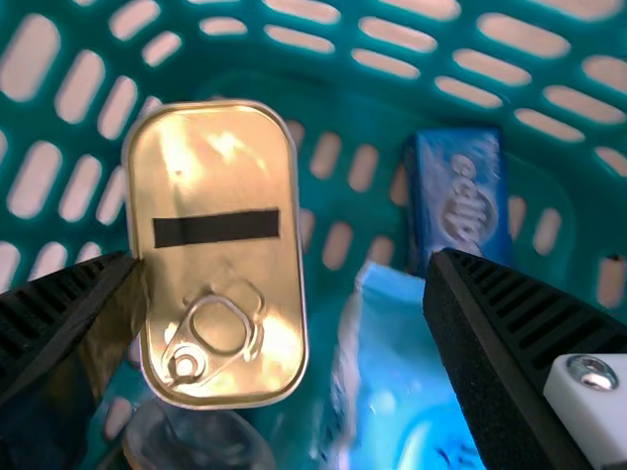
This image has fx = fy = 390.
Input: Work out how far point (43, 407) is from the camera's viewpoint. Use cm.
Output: Approximately 6.7 cm.
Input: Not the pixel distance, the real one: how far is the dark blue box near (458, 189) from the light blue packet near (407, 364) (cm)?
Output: Approximately 7.2 cm.
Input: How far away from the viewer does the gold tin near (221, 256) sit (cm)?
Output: Approximately 12.3 cm.
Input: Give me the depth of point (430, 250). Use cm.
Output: Approximately 15.7 cm.
